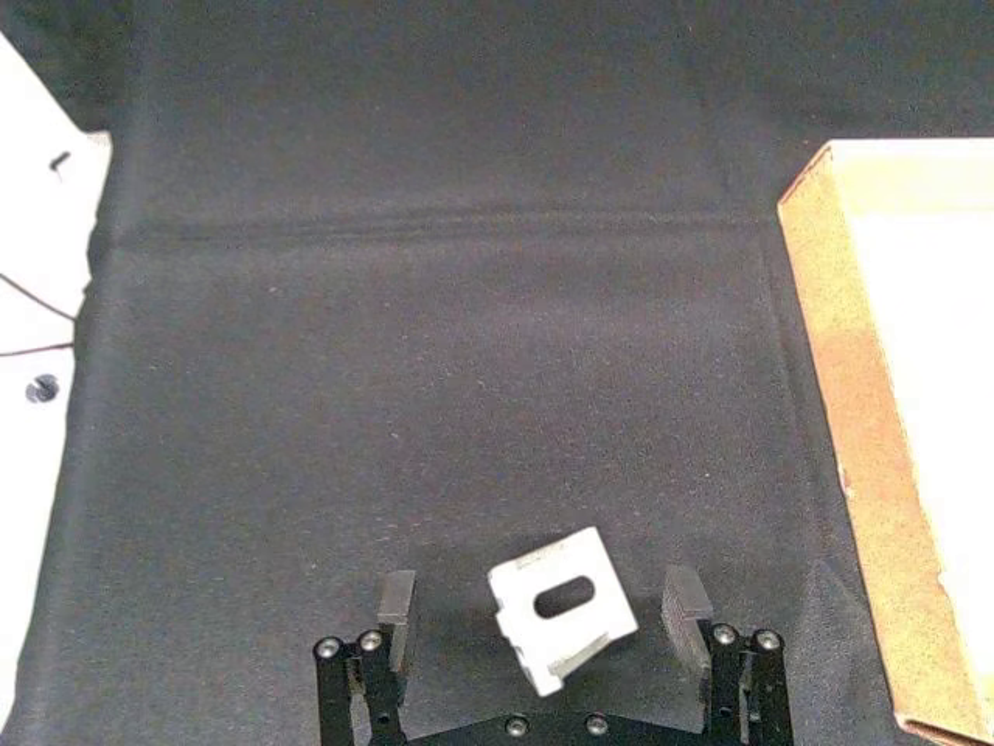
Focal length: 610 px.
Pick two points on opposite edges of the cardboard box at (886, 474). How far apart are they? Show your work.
True size ≈ 18.4 cm
Opposite edges: (886, 142), (886, 669)
Size in pixels = 669 - 142 = 527 px
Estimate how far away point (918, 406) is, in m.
0.233
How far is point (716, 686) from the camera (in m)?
0.124
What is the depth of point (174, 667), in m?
0.191
